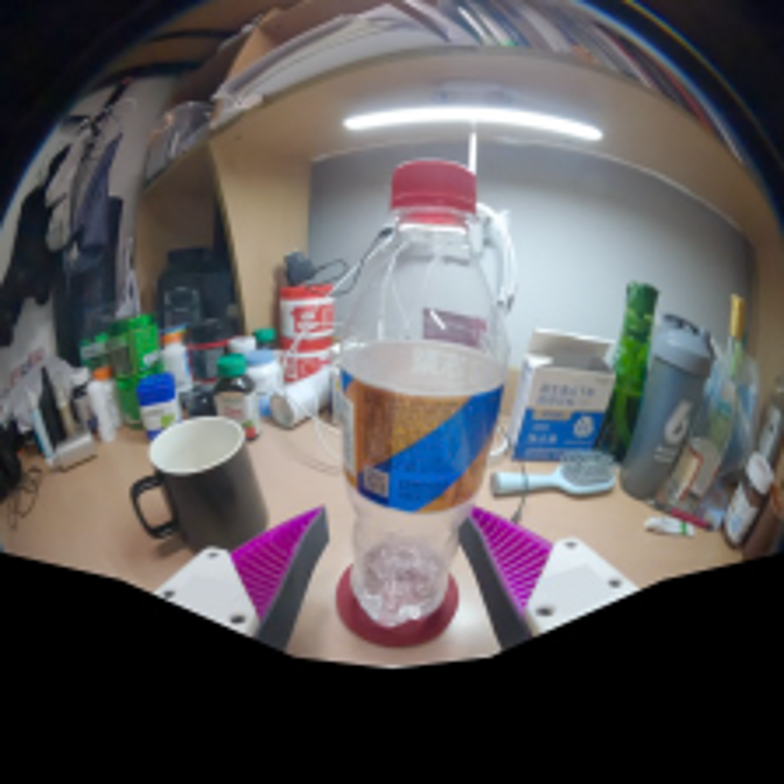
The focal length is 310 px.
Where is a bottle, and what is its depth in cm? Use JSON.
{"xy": [421, 337], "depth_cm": 8.6}
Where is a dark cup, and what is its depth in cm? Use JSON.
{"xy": [204, 470], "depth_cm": 18.0}
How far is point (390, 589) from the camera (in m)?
0.13
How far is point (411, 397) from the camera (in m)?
0.09
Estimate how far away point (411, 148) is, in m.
0.52
